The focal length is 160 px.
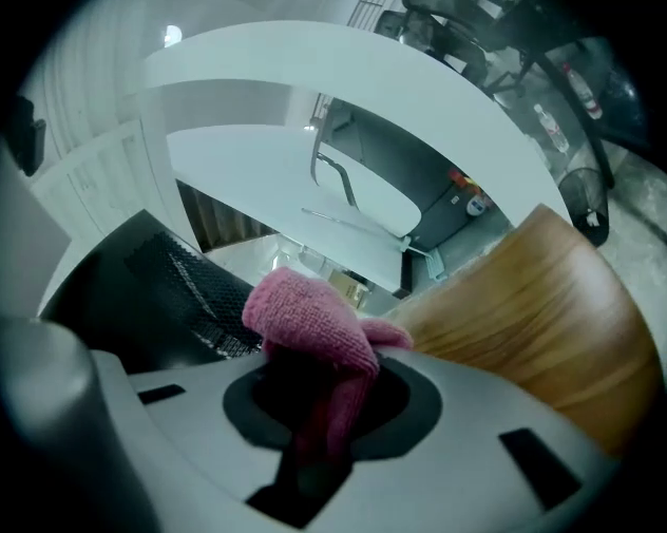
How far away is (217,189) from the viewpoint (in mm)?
1030

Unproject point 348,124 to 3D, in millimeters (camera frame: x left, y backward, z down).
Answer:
(-84, -664, -748)

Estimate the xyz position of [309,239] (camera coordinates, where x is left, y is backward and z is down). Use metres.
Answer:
(0.164, -1.082, -0.190)

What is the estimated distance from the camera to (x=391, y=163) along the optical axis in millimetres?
749

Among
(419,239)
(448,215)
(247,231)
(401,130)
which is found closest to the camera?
(401,130)

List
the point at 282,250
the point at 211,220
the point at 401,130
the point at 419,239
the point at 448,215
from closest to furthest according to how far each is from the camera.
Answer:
the point at 401,130 → the point at 448,215 → the point at 419,239 → the point at 211,220 → the point at 282,250

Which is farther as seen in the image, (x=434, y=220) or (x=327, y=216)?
(x=327, y=216)

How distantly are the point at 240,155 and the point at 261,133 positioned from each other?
110.3 cm

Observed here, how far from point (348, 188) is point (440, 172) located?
22.07 inches

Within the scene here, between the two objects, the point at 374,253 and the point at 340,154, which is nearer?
the point at 340,154

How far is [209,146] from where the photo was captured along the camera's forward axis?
4.478ft

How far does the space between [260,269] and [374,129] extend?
3900 mm

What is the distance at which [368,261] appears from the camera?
1113 millimetres

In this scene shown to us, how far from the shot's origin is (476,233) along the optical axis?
0.717 m

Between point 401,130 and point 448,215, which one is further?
point 448,215

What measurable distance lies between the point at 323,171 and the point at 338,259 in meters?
0.609

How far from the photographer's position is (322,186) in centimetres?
106.9

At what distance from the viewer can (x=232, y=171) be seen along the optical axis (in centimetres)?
120.7

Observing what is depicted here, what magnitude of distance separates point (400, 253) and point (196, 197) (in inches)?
92.22

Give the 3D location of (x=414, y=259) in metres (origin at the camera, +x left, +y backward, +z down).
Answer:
(-0.652, -1.208, -0.057)

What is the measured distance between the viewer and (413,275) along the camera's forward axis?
1142mm

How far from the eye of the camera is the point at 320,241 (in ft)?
3.586

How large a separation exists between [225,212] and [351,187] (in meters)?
2.021
